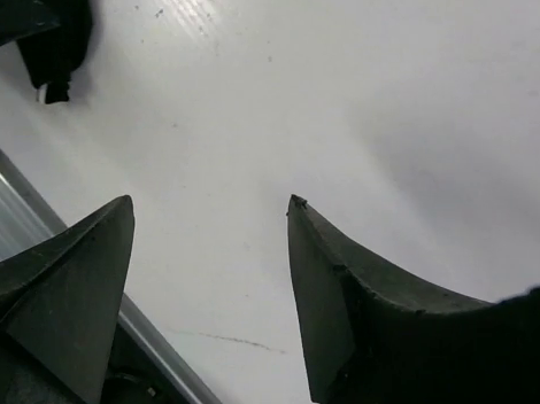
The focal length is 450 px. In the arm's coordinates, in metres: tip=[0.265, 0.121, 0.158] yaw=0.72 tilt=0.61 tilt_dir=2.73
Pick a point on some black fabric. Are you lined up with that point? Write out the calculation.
Black fabric: pixel (53, 53)
Spot straight below the gripper: (288, 107)
Gap right in the image ~ -0.154 m
Gap up in the image ~ 0.032 m
Image right, in the arm's axes = (cos(yaw), sin(yaw)) = (cos(0.72), sin(0.72)) = (0.752, 0.659)
Image up, in the arm's axes = (-sin(yaw), cos(yaw)) = (-0.659, 0.752)
Move = gap right * image right + gap up * image up = -0.154 * (0.752, 0.659) + 0.032 * (-0.659, 0.752) = (-0.137, -0.077) m
New position = tip + move = (0.265, 0.121) + (-0.137, -0.077) = (0.128, 0.044) m
Length of the move = sqrt((-0.137)**2 + (-0.077)**2) = 0.157 m
Lined up (within 0.02 m)? 0.157 >= 0.02, so no
